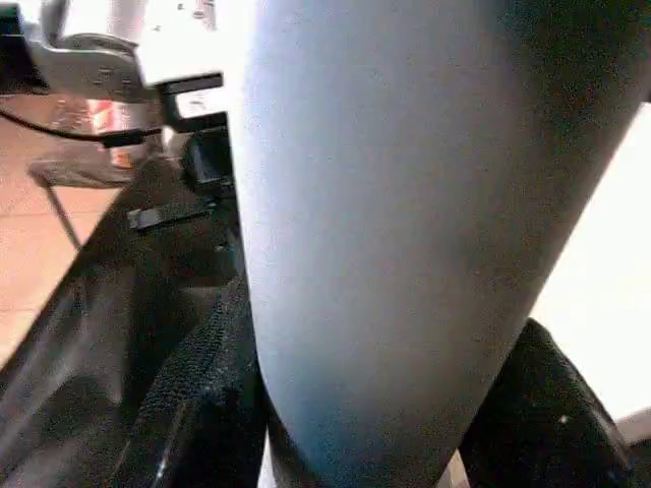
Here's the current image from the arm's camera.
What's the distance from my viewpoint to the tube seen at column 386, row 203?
I'd say 4.5cm.
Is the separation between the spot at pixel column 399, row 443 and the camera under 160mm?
yes
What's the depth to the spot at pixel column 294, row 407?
That's 6.8cm.
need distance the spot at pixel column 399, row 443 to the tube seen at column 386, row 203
Looks like 4.4cm.
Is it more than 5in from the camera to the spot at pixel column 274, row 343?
no
